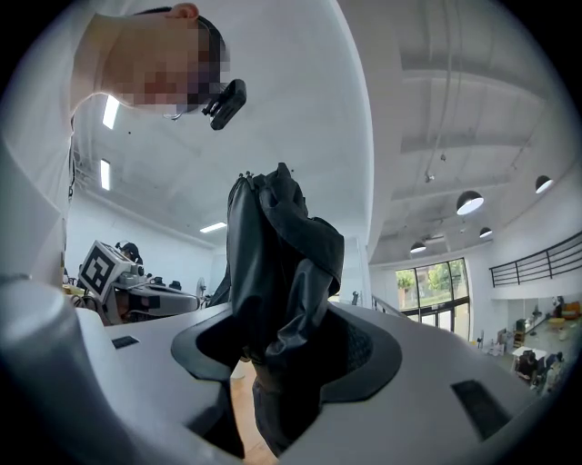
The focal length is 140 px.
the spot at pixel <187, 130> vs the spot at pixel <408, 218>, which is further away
The spot at pixel <408, 218>.
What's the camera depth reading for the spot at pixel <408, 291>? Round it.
Roughly 4.5m.
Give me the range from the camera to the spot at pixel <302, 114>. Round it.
Roughly 1.8m.
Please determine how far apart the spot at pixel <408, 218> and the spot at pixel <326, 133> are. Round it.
Roughly 4.2m.
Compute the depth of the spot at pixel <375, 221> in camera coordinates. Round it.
Roughly 1.8m.
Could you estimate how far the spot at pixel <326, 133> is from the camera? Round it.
Roughly 2.1m.
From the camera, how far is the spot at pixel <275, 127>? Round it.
Roughly 2.0m.
